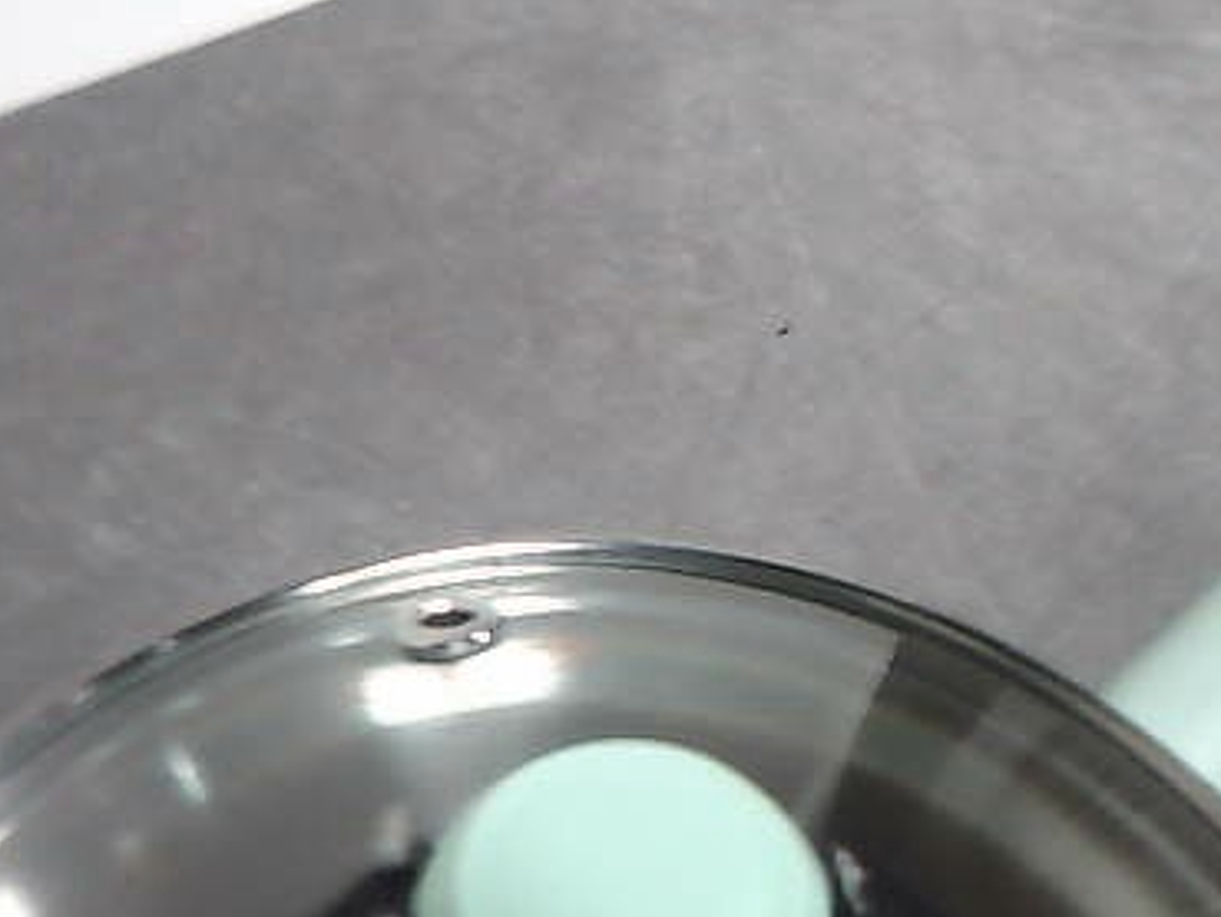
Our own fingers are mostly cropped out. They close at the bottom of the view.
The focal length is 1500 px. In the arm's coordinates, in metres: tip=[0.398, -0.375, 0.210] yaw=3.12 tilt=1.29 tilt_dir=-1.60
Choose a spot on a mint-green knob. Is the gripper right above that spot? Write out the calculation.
Mint-green knob: at (620, 905)
Going straight down, the gripper lands at: (638, 886)
Offset right in the picture ≈ -0.002 m
Offset up in the picture ≈ -0.014 m
Picture right, in the arm's axes = (cos(yaw), sin(yaw)) = (cos(3.12), sin(3.12)) = (-1.000, 0.022)
Picture up, in the arm's axes = (-sin(yaw), cos(yaw)) = (-0.022, -1.000)
Move = offset right · picture right + offset up · picture up = -0.002 · (-1.000, 0.022) + (-0.014) · (-0.022, -1.000) = (0.002, 0.014) m
New position = tip + move = (0.398, -0.375) + (0.002, 0.014) = (0.400, -0.361) m
Distance to move = √(0.002² + 0.014²) = 0.014 m
Lined up (within 0.02 m)? 0.014 < 0.02, so yes
